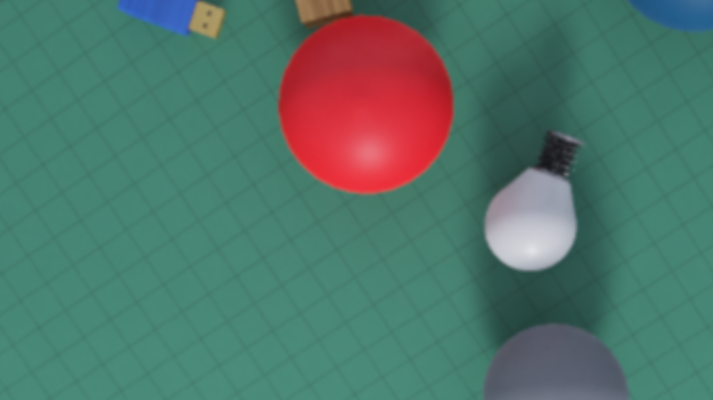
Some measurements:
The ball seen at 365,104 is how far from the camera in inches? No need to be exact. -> 12 in
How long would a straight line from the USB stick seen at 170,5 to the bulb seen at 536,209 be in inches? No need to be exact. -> 7 in
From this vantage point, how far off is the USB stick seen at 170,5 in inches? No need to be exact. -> 15 in
